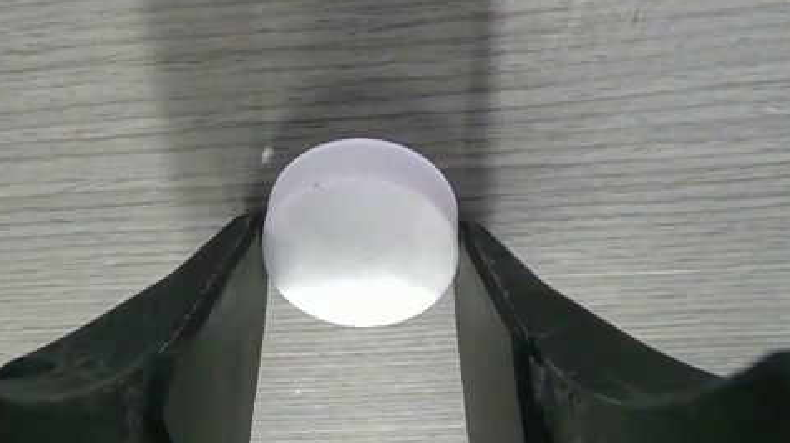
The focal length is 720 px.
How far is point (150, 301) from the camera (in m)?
0.100
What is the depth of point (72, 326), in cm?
17.0
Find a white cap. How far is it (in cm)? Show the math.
Location: (360, 213)
Endpoints: (264, 232), (457, 232)
Size in pixels = 457 − 264 = 193 px
Actual size ≈ 3.7 cm
Distance from the camera = focal length × actual size / size in pixels = 720 × 3.7 / 193 = 13.8 cm
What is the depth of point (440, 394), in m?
0.181
